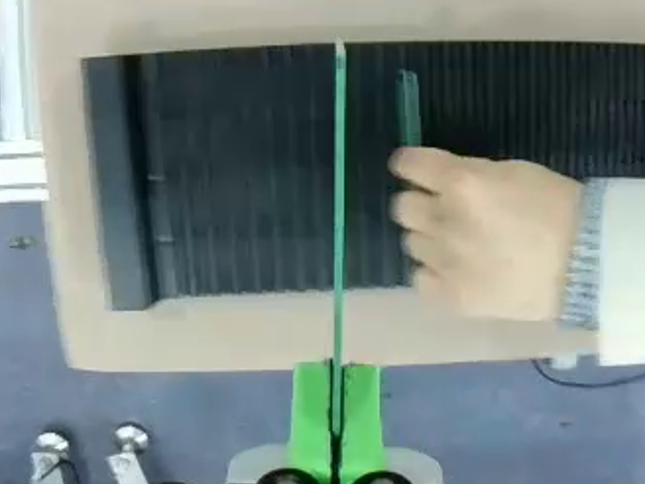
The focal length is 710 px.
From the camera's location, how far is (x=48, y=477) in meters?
1.471

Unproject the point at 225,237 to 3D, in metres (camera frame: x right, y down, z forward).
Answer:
(-0.070, -0.003, 0.501)

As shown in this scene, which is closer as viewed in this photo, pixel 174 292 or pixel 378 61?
pixel 378 61

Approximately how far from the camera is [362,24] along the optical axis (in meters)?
0.488

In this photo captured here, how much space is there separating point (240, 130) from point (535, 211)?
0.700ft

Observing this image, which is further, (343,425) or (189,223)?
(189,223)

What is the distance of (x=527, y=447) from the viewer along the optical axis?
1.603 m

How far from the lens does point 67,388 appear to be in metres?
1.513

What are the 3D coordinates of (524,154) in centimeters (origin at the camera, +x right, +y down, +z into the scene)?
(14.7, -6.3, 49.5)

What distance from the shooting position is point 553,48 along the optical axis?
477 mm

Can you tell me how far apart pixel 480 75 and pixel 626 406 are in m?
1.387

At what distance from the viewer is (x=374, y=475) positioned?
0.361 ft

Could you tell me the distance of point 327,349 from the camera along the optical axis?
549 mm

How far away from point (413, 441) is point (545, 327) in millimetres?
1102

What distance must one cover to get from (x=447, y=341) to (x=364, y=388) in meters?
0.429

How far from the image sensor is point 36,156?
0.634 meters

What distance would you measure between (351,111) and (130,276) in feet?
0.631

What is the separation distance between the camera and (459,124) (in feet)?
1.600

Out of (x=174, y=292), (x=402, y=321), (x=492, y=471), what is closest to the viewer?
(x=174, y=292)

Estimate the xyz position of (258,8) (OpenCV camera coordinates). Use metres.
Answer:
(-0.046, -0.166, 0.481)

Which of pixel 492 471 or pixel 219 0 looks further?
pixel 492 471

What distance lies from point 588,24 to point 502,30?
7.1cm

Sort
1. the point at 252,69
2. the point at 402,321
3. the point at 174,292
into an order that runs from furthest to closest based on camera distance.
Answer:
the point at 402,321 → the point at 174,292 → the point at 252,69
